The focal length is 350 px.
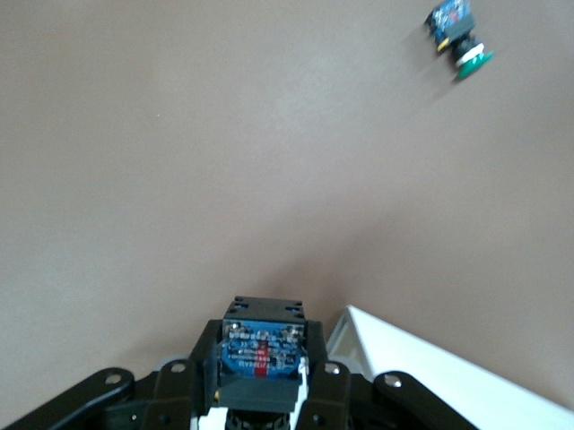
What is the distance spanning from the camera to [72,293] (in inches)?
17.88

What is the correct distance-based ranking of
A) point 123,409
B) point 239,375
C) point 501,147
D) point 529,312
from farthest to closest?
point 529,312
point 501,147
point 239,375
point 123,409

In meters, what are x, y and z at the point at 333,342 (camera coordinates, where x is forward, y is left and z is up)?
(0.431, -0.055, -0.158)

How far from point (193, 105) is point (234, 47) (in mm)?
84

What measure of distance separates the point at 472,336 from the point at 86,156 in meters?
0.541

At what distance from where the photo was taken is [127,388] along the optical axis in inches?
4.22

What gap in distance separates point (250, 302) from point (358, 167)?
29.5 cm

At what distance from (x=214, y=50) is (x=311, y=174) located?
0.185 metres

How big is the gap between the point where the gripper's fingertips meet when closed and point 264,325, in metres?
0.029

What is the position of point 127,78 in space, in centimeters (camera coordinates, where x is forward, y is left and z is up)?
(41.5, 19.4, 16.6)

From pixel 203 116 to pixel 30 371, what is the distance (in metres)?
0.421

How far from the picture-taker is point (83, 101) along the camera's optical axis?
420 millimetres

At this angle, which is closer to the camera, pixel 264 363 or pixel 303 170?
pixel 264 363

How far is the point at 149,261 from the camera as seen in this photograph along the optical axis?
1.459ft

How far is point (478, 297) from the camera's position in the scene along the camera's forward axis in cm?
43.8

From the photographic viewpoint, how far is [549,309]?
437 mm

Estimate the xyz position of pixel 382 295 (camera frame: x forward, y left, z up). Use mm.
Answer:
(441, -119, -100)

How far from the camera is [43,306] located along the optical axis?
1.503ft

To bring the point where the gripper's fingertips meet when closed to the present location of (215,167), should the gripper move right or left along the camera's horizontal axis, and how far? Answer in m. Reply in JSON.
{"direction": "left", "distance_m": 0.079}

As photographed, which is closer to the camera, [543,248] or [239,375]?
[239,375]

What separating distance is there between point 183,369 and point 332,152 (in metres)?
0.340

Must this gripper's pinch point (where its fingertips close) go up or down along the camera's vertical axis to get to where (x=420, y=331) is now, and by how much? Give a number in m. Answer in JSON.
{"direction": "down", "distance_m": 0.090}

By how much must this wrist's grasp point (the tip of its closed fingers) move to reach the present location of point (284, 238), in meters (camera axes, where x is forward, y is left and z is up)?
(0.271, -0.005, 0.032)

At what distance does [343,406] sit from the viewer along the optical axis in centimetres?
9.3

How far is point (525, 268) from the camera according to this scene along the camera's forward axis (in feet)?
1.414

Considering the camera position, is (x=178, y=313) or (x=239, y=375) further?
(x=178, y=313)

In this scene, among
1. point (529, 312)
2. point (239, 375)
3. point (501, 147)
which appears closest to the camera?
point (239, 375)
